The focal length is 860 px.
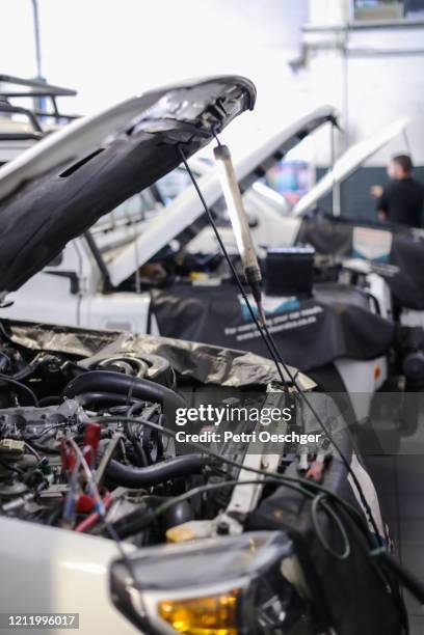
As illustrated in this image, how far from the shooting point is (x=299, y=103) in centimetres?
1369

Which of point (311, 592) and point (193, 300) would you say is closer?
point (311, 592)

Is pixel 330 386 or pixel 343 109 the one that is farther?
pixel 343 109

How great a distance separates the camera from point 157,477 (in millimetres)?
2684

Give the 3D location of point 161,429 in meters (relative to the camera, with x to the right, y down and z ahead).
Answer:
(-0.16, 0.35, 2.73)

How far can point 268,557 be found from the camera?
80.7 inches

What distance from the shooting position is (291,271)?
5875mm

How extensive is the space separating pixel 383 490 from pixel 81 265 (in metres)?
2.41

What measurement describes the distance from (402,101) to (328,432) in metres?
11.4

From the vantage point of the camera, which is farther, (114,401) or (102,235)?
(102,235)

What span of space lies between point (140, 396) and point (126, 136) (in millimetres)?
1161

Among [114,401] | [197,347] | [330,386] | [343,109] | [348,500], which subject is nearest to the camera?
[348,500]

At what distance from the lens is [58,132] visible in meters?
2.18

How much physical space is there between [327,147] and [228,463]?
11684mm

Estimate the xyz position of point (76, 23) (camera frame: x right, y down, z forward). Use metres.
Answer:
(-2.16, -4.69, 13.71)

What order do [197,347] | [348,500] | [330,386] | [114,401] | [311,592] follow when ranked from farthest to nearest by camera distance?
[330,386] → [197,347] → [114,401] → [348,500] → [311,592]

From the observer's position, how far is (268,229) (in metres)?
9.00

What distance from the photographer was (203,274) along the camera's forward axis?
6938 mm

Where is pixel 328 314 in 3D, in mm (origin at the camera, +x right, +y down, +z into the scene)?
(770, -17, 5672)

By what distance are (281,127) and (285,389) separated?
12.2 feet

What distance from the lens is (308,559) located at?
2158 mm

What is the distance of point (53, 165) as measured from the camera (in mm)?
2150

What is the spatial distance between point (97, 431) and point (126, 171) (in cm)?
103
